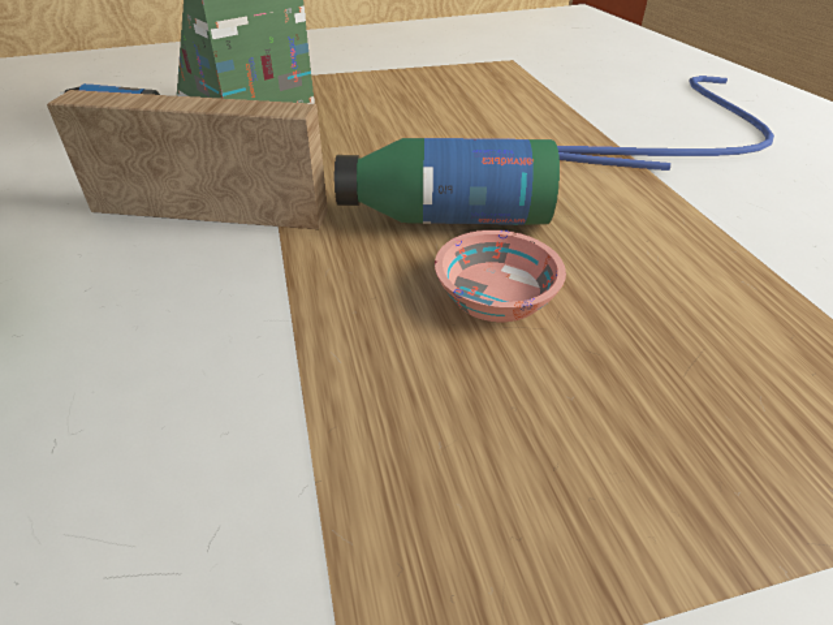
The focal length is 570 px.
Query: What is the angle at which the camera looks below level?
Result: 41 degrees
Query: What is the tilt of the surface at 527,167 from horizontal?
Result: 43 degrees
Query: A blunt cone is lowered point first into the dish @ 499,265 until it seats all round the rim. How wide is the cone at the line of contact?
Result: 2 in
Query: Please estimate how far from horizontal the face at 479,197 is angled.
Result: 82 degrees
